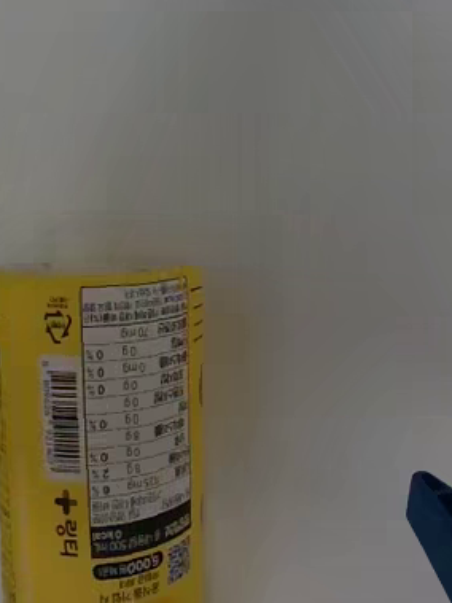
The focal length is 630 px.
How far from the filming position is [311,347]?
0.647 feet

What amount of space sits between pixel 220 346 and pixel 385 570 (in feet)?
0.290

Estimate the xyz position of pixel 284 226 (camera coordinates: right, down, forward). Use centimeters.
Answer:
(1.7, -2.3, 19.5)

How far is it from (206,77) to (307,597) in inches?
6.79

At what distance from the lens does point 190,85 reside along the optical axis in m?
0.197

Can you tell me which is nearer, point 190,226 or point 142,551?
point 142,551

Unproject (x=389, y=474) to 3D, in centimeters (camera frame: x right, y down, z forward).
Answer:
(5.0, 5.4, 19.5)

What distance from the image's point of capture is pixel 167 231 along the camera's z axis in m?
0.205

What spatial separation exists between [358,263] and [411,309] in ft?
0.066

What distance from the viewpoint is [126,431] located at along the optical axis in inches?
6.27

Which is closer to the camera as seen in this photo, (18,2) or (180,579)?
(180,579)

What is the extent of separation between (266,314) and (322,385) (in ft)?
0.093

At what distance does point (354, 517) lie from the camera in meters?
0.201

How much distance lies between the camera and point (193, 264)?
0.204 meters

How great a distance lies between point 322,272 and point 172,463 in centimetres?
7.3

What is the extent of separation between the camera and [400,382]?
19.1cm

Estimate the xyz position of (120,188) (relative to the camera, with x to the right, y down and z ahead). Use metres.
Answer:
(-0.035, -0.038, 0.208)

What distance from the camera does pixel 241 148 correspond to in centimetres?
19.5

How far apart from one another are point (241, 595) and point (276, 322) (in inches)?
3.86

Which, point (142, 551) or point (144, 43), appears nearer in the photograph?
point (142, 551)

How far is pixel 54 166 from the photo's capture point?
0.214m
